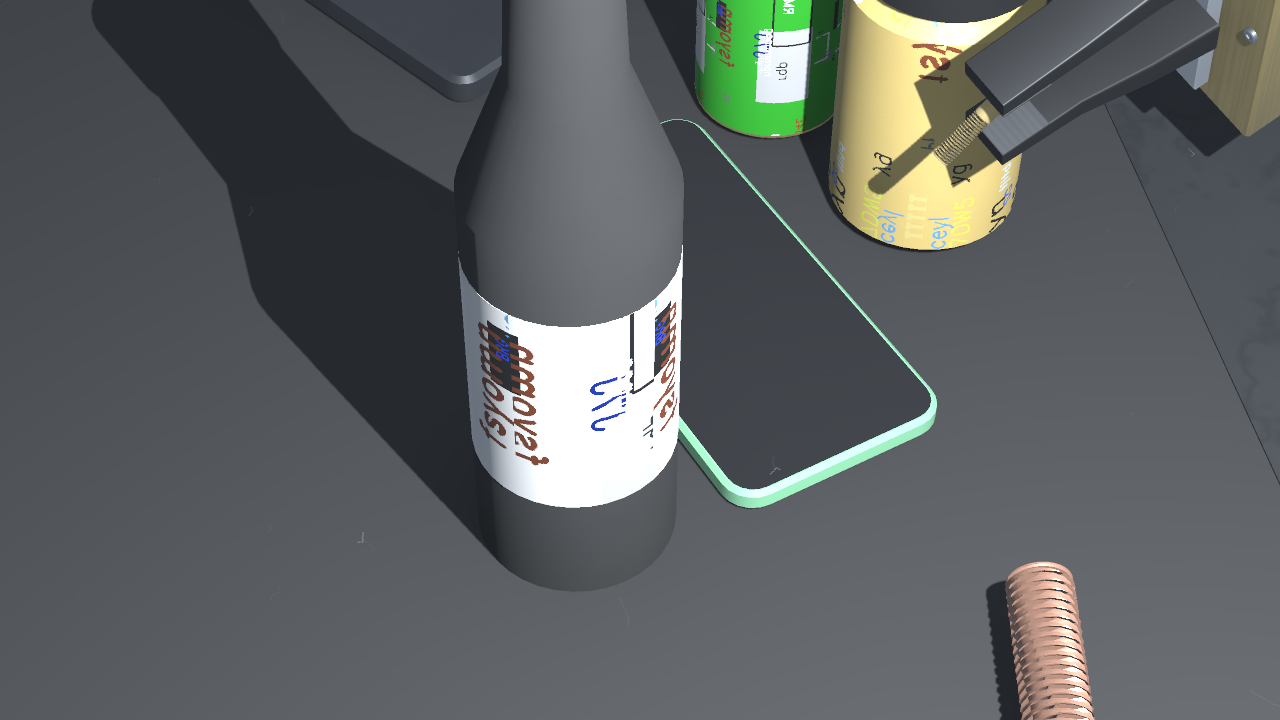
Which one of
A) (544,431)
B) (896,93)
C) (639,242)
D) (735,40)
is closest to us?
(639,242)

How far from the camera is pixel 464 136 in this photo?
83.8cm

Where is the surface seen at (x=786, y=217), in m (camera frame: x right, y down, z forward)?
(0.050, -0.048, 0.811)

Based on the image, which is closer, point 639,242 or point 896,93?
point 639,242

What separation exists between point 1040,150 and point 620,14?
0.976 feet

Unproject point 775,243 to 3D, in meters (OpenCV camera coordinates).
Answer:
(0.045, -0.038, 0.791)

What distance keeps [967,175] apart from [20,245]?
31.5 cm

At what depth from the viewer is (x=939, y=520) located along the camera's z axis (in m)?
0.72

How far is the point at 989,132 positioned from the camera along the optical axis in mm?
709

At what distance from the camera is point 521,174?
0.59 meters

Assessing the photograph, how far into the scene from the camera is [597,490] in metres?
0.67

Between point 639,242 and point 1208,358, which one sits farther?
point 1208,358

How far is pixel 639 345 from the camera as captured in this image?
63.5 cm

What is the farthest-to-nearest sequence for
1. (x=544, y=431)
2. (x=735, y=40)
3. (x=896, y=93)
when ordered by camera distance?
(x=735, y=40), (x=896, y=93), (x=544, y=431)

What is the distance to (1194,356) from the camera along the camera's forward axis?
770 mm

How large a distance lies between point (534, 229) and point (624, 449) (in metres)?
0.09

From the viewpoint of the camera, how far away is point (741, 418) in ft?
2.43

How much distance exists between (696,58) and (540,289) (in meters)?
0.24

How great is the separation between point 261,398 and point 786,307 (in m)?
0.17

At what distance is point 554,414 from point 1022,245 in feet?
0.73

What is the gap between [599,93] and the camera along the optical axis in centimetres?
58.3

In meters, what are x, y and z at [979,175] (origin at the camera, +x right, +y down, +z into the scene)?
(0.109, -0.059, 0.772)
